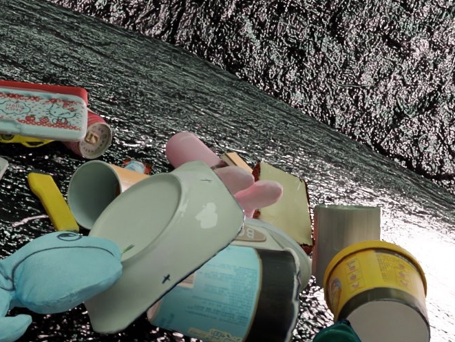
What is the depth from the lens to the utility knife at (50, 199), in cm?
72.2
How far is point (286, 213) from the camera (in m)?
0.83
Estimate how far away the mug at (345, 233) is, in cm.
83.1
